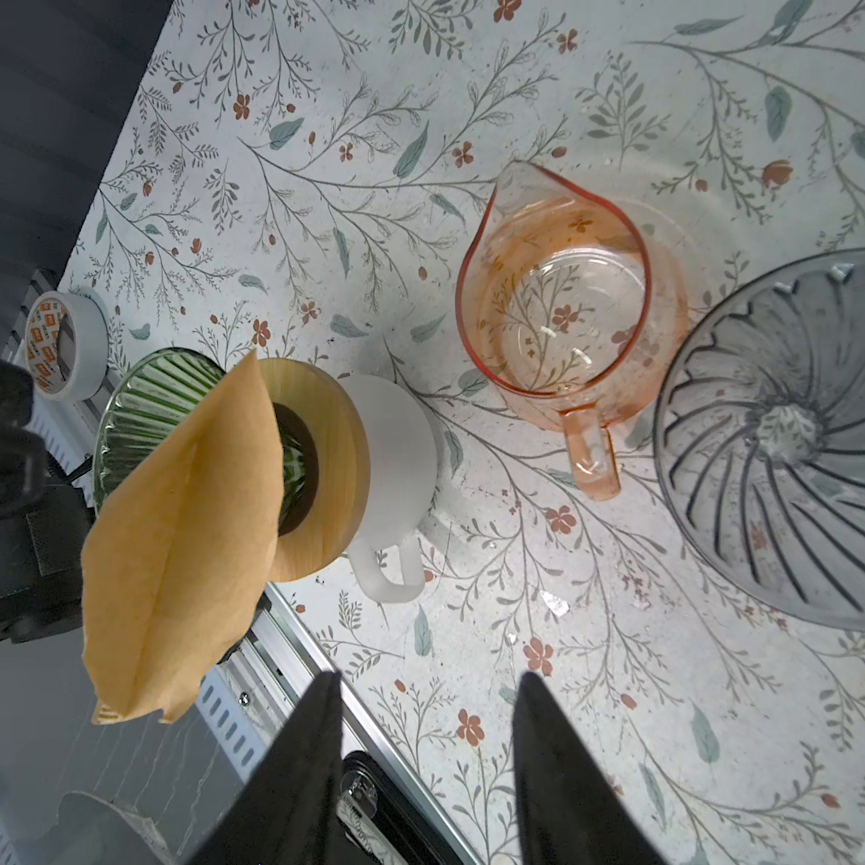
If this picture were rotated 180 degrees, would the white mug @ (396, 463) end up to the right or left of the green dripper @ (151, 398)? Left
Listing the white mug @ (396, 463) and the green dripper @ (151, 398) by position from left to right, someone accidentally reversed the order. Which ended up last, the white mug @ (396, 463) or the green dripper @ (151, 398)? The green dripper
